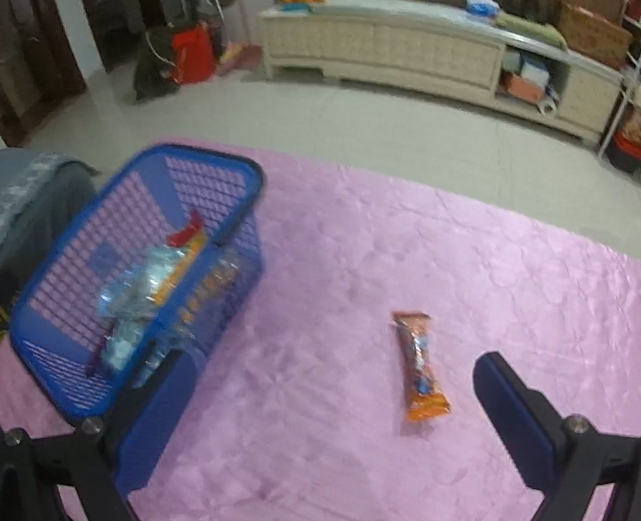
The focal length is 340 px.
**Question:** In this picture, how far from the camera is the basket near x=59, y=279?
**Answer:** 0.267 m

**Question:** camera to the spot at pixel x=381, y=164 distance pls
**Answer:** 1.122 m

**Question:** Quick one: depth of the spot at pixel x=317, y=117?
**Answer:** 1.312 m

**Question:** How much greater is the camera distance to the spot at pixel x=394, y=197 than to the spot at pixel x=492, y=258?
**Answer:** 0.064 m

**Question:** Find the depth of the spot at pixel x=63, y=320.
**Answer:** 0.274 m

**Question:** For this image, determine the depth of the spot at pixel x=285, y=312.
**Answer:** 0.340 m

